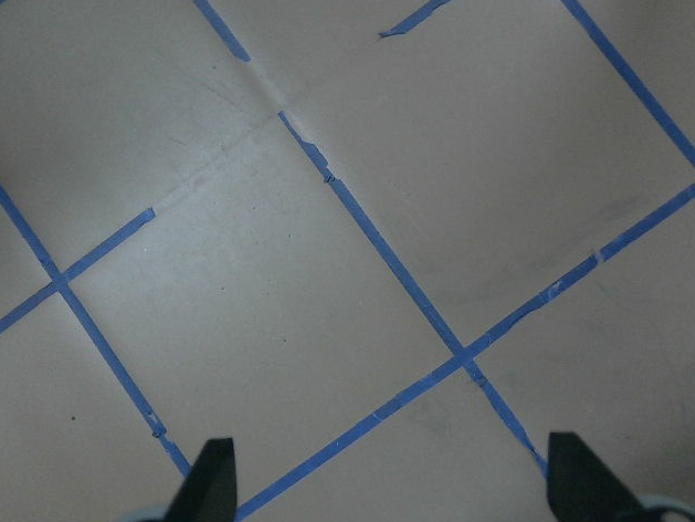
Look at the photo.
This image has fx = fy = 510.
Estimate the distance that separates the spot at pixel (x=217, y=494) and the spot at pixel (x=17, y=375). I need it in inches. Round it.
16 in
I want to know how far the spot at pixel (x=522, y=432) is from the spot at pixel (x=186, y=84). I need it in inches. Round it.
16 in
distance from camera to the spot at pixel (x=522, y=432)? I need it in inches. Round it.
16 in
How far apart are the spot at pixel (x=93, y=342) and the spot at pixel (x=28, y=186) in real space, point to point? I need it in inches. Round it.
6 in
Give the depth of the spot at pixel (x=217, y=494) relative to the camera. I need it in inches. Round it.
5 in
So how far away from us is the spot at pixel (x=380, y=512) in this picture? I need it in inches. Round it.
16 in
